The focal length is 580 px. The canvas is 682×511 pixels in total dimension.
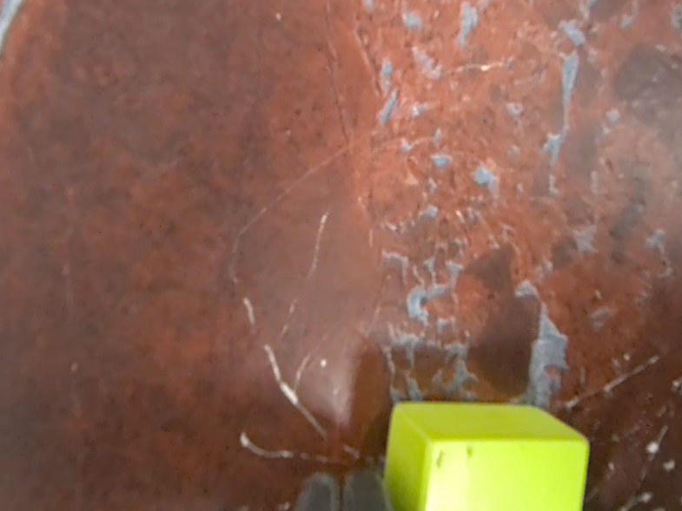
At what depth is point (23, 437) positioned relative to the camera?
0.302 ft

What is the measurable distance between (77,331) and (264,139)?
4.0 centimetres

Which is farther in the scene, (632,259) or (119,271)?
(632,259)

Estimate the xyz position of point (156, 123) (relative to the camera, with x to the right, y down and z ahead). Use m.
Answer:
(-0.029, -0.020, 0.091)

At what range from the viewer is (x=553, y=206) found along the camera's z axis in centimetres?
11.0

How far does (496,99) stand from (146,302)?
69mm

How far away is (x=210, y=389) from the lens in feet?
0.323

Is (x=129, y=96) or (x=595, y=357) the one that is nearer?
(x=129, y=96)

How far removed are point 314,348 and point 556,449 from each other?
4.1cm

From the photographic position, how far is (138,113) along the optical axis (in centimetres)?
9.0

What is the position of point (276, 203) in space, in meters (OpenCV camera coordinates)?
(-0.011, -0.009, 0.097)

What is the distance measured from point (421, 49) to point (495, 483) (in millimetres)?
67

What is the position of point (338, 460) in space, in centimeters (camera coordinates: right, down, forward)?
(0.0, 3.2, 10.5)

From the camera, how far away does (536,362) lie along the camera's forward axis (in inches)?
4.45

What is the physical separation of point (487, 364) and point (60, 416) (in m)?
0.072

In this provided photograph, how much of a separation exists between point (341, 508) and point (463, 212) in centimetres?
5.0

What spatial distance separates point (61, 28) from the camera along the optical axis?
0.085m

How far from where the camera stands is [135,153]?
0.091 m

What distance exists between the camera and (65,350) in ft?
0.302

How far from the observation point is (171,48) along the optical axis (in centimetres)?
9.0
